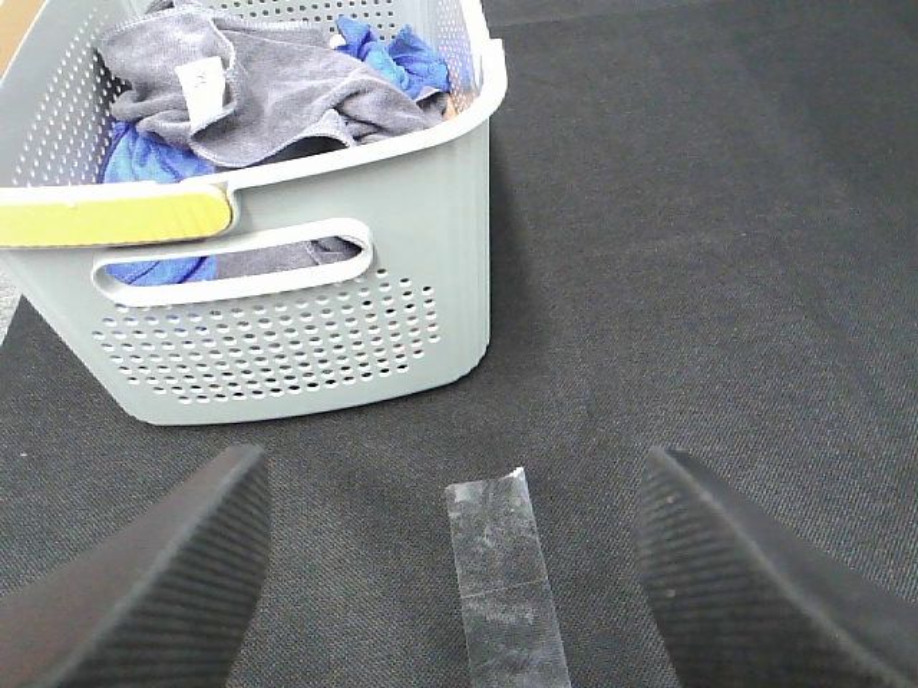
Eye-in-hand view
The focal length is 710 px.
Looking through the camera, the yellow strip near 114,220 is about twenty-six centimetres away.
Looking through the camera, the grey perforated basket near 287,330 is about thirty-five centimetres away.
The lateral move that lines the hand up with the yellow strip near 114,220 is twelve centimetres to the left.
Relative to where the jaws point in the wrist view, the yellow strip near 114,220 is one centimetre up.
The side-to-side move that centers the gripper on the grey perforated basket near 287,330 is eight centimetres to the left.
